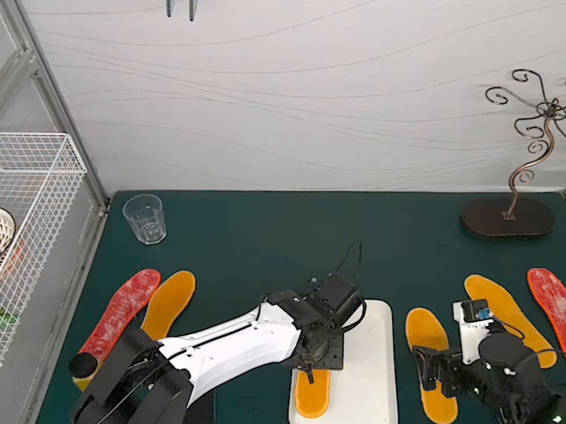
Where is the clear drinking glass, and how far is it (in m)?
(144, 211), 1.159 m
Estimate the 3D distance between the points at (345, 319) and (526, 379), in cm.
25.3
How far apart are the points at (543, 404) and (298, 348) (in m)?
0.32
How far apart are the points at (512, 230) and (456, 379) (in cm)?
54.1
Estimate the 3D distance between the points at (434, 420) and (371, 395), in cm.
11.9
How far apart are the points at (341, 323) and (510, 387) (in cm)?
24.0
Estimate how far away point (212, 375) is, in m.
0.51
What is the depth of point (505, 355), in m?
0.62
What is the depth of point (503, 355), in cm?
62.1
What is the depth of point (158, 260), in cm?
113.9
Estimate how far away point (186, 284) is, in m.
1.07
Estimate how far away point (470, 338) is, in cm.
73.5
